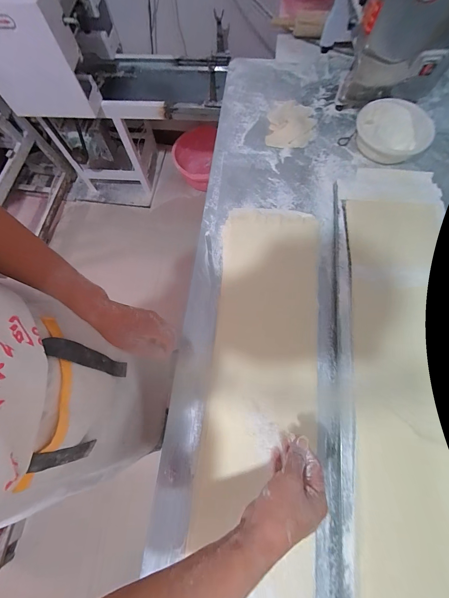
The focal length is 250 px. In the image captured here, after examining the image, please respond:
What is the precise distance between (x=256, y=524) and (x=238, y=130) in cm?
91.1

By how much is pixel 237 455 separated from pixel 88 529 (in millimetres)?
1513

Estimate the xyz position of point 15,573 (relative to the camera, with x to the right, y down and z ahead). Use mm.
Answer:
(-970, 1277, 1162)

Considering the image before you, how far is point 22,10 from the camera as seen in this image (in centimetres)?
78.7

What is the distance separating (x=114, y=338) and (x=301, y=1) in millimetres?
1179

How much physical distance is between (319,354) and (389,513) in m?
0.302

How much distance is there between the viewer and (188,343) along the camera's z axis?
2.257 ft

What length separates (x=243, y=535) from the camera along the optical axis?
27.6 cm

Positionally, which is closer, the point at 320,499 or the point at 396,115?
the point at 320,499

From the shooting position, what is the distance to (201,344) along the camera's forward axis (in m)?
0.679

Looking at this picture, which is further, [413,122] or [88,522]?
[88,522]

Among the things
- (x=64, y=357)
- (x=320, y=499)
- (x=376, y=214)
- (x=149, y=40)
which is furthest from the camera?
(x=149, y=40)

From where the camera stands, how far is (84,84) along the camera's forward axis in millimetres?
1025

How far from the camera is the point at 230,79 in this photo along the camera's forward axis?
805mm

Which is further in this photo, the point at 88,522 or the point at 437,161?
the point at 88,522

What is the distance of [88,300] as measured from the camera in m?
0.383

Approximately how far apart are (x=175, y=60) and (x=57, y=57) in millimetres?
556

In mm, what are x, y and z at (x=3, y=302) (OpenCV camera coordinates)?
(-287, 4, 325)

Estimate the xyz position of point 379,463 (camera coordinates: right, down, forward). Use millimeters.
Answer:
(297, 315, 479)

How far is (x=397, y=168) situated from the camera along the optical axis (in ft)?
2.299

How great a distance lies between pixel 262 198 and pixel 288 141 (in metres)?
0.213

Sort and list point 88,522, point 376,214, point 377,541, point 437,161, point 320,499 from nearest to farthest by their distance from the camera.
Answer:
1. point 320,499
2. point 377,541
3. point 376,214
4. point 437,161
5. point 88,522

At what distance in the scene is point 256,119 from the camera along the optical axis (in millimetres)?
780
